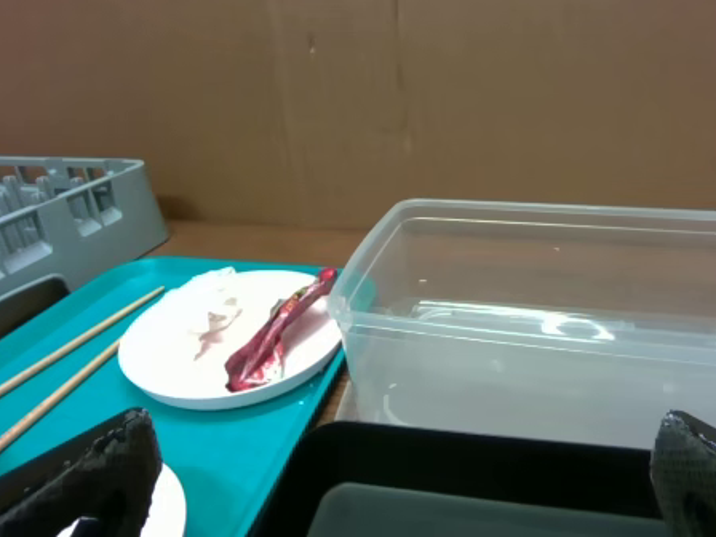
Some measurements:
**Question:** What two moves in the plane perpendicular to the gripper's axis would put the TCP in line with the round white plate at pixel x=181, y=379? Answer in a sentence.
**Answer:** The gripper should go 17.4 centimeters to the left and 18.9 centimeters down.

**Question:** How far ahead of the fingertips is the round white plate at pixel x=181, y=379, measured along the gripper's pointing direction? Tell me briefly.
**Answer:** Estimated 25.0 centimeters.

